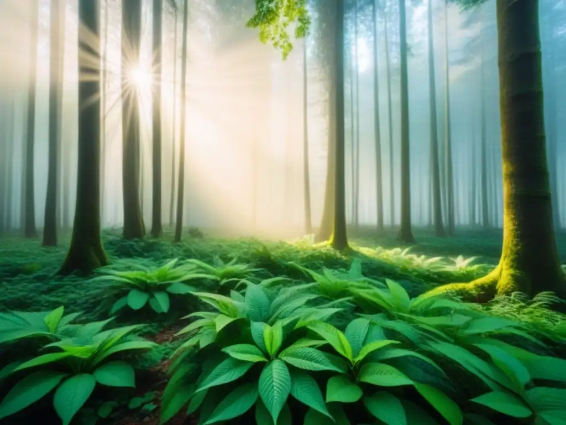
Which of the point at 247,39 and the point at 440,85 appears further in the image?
the point at 440,85

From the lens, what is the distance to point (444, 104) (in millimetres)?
31203

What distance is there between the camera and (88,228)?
5891 millimetres

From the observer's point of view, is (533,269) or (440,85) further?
(440,85)

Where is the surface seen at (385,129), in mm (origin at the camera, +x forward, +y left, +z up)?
(43781, -15626, 12678)

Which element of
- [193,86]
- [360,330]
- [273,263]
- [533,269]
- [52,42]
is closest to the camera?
[360,330]

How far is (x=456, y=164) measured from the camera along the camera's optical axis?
40750 millimetres

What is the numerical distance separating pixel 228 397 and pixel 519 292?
414cm

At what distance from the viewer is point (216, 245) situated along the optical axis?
9.97m

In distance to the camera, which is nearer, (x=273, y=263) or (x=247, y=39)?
(x=273, y=263)

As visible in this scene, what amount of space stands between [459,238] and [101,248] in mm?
18741

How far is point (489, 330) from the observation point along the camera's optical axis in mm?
2268

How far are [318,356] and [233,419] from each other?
0.72 m

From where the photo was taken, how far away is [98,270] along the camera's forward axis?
496 centimetres

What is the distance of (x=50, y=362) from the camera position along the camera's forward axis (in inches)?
95.4

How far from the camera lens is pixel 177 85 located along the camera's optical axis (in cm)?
1719

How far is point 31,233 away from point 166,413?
61.4 ft

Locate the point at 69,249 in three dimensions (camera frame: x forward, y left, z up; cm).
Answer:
(586, 435, -76)

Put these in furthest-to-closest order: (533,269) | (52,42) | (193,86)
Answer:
(193,86) > (52,42) > (533,269)

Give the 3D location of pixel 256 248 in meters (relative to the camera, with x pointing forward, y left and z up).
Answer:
(6.75, 0.62, -0.85)

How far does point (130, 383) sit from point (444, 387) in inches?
89.7

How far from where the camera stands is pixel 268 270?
5895mm

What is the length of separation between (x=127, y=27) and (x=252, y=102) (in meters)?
15.8
